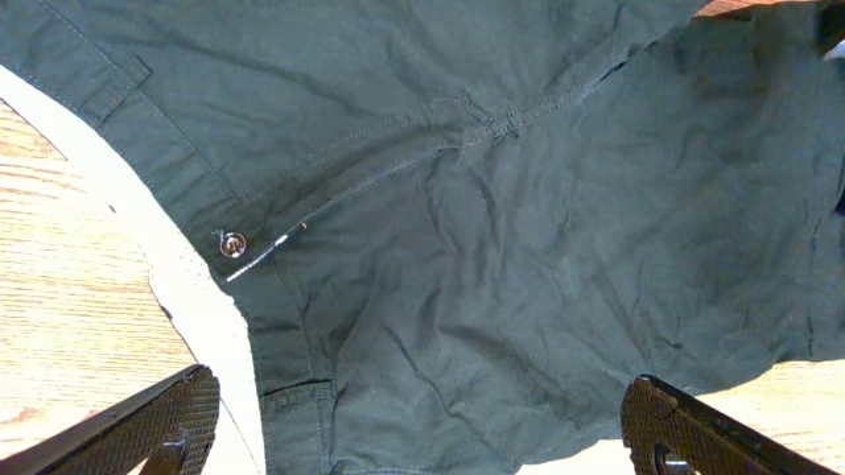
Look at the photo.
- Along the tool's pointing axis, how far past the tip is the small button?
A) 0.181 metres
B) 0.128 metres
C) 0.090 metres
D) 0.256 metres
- A
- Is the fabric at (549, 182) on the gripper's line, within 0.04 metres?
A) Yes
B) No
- B
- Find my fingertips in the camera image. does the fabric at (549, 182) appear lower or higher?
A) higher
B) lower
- A
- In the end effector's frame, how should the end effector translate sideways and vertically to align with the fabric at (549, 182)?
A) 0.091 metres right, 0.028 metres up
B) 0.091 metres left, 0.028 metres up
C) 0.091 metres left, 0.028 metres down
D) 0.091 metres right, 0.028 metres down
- D
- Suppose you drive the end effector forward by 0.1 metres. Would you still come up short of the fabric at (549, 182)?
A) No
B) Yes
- B
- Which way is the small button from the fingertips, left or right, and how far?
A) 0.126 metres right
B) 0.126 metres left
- B
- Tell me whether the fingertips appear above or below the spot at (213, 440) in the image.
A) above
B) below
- A
